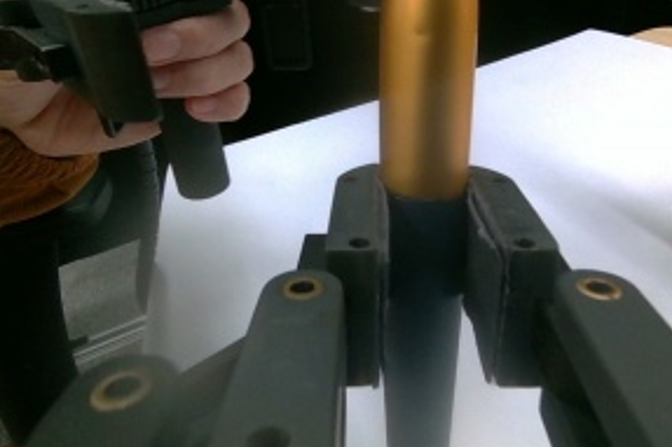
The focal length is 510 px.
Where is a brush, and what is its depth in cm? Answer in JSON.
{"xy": [422, 31], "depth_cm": 7.7}
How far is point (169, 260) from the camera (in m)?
0.362
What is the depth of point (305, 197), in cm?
39.7
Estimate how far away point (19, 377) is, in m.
0.407
